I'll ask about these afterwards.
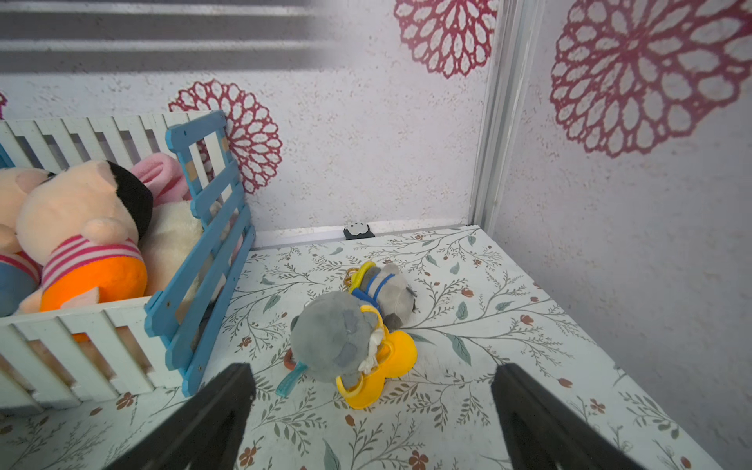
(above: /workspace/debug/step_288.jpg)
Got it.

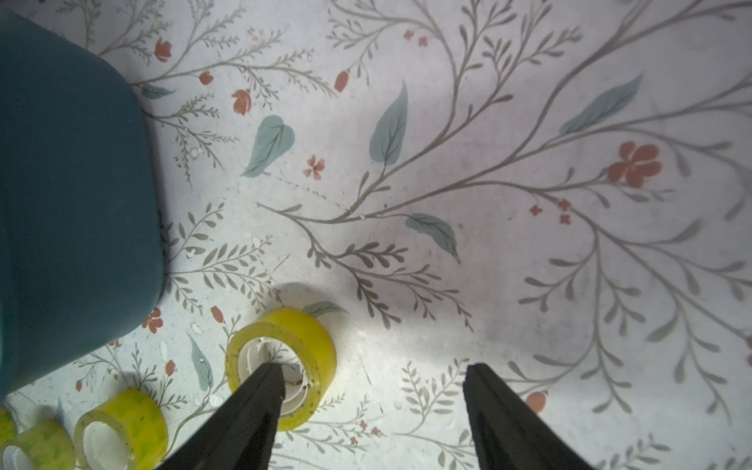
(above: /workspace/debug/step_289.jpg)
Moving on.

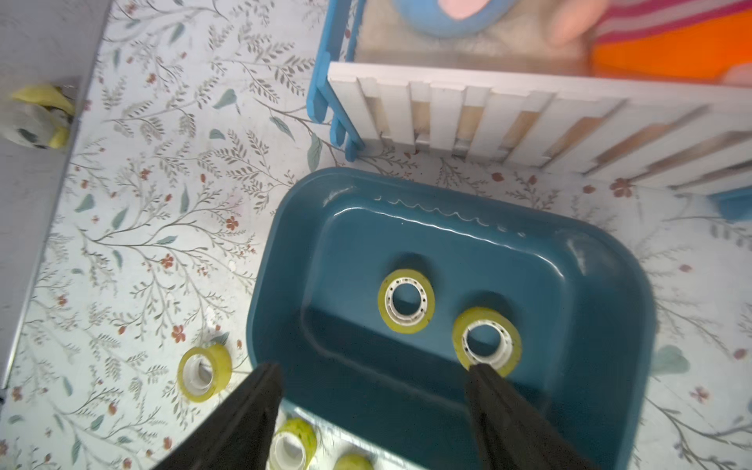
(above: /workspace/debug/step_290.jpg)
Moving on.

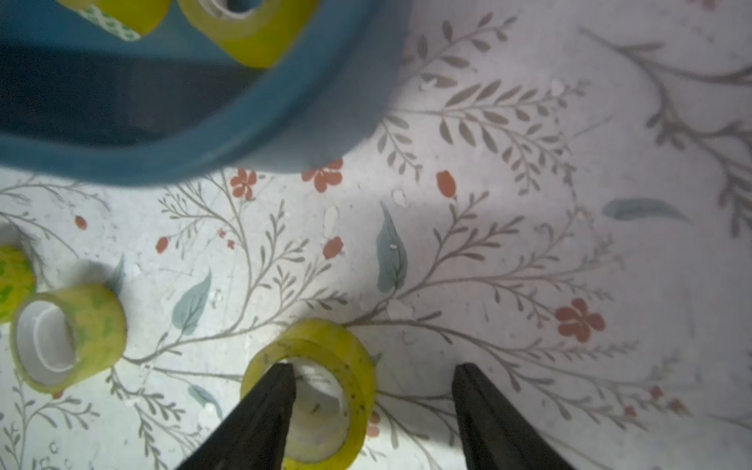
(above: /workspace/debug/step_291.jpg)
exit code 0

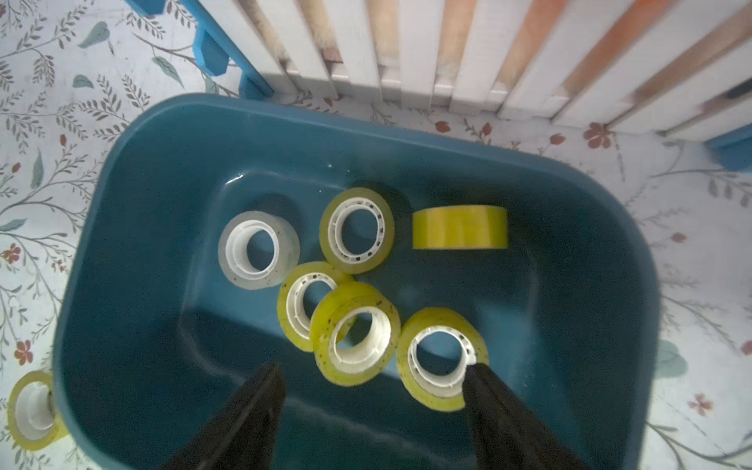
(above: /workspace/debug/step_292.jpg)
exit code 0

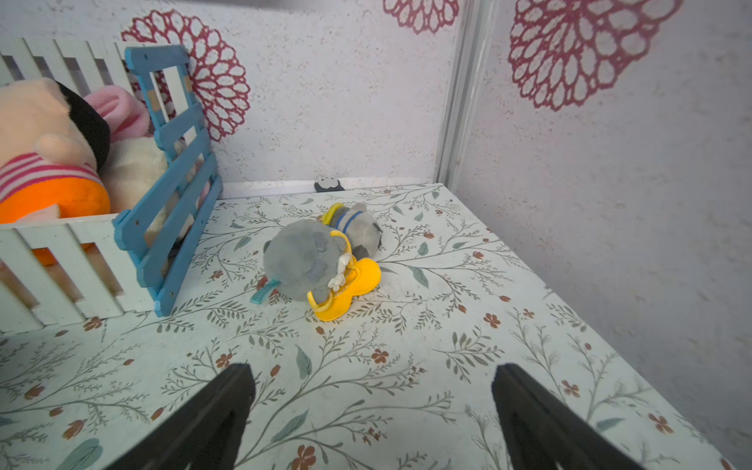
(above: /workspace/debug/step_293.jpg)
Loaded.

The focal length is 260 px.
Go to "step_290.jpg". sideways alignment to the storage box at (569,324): 6.0 inches right
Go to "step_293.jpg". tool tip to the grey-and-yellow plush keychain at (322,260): 6.5 inches
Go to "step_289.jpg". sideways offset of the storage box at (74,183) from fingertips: 4.7 inches left
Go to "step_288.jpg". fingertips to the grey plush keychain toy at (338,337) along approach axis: 4.0 inches
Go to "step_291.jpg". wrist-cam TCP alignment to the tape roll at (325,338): 0.7 inches left, 0.5 inches up
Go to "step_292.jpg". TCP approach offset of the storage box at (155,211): 3.1 inches
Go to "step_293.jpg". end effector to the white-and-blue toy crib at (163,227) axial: 7.3 inches
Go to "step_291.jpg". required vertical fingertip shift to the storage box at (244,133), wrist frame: 3.2 inches up
